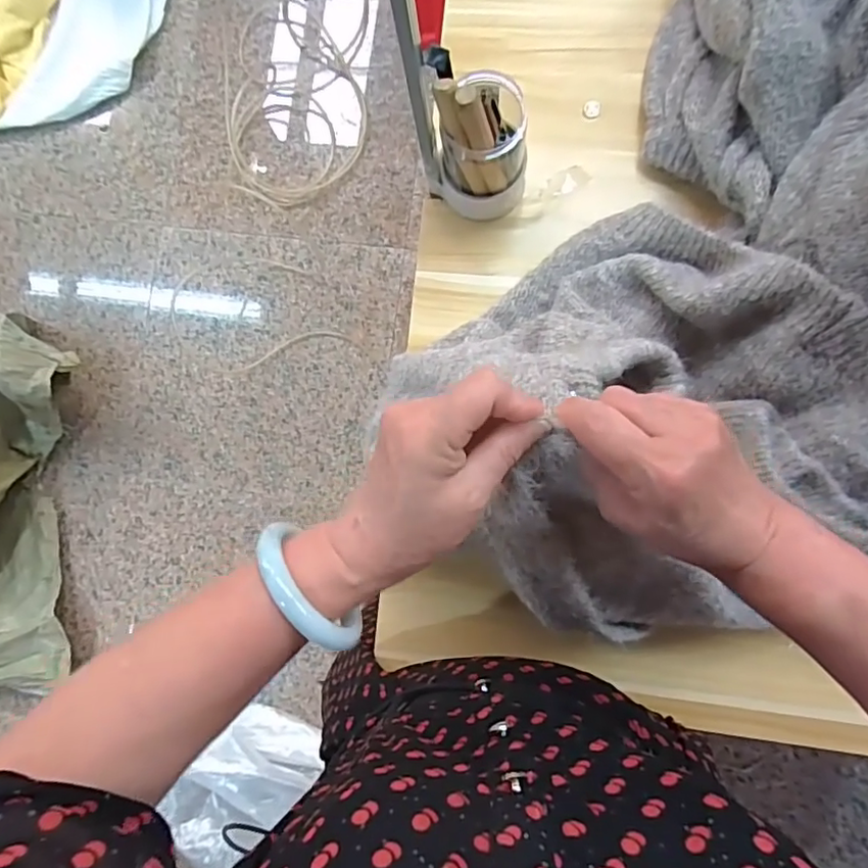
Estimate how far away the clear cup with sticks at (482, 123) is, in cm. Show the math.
Edges: (446, 49), (462, 215)
Real span ≈ 14.7 cm
Span in the image = √((462 - 446)² + (215 - 49)²) = 167 px
Focal length ≈ 570 px
Distance = focal length × real span / span in the image = 570 × 14.7 / 167 = 50.2 cm
